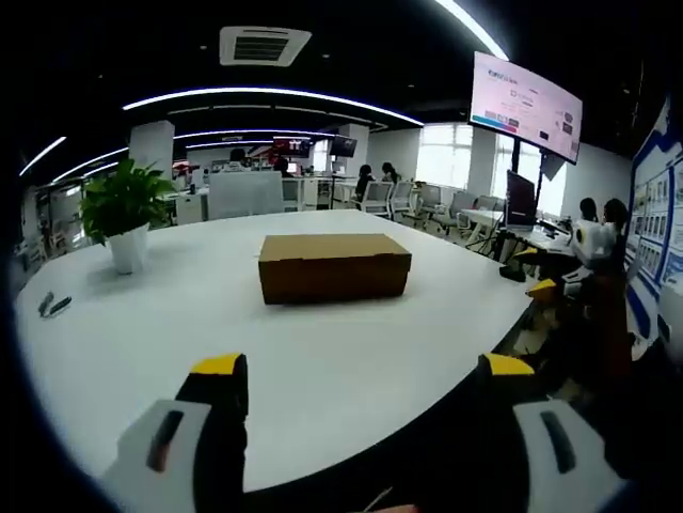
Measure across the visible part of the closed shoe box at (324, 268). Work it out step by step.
Real span ≈ 29.6 cm
Endpoints: (258, 270), (410, 266)
Span in pixels = sqrt((410 - 258)^2 + (270 - 266)^2) = 152 px
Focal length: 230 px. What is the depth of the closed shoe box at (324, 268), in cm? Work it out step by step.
Distance from the camera = focal length * real span / span in pixels = 230 * 29.6 / 152 = 44.8 cm
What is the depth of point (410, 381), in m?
0.263
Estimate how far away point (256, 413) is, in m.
0.194
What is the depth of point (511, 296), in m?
0.490
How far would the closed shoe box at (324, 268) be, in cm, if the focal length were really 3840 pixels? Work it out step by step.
Distance from the camera = focal length * real span / span in pixels = 3840 * 29.6 / 152 = 747.8 cm
